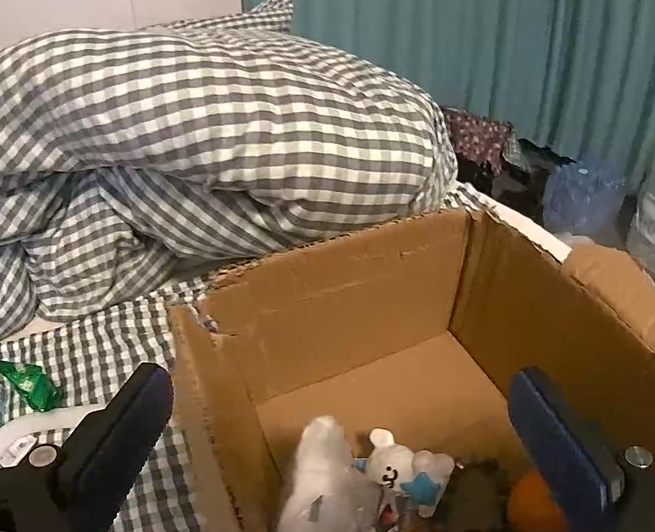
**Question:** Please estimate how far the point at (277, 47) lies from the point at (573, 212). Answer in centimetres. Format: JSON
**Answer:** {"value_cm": 151.2}

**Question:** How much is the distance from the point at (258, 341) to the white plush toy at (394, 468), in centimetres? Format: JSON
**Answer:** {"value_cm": 14.0}

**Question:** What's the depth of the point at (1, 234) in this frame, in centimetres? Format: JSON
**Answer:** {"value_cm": 35.6}

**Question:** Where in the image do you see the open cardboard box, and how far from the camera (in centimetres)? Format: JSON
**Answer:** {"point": [326, 273], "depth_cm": 31.0}

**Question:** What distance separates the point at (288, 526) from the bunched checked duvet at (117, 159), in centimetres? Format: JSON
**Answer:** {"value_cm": 30.3}

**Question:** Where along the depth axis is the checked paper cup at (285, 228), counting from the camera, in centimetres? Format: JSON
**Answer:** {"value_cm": null}

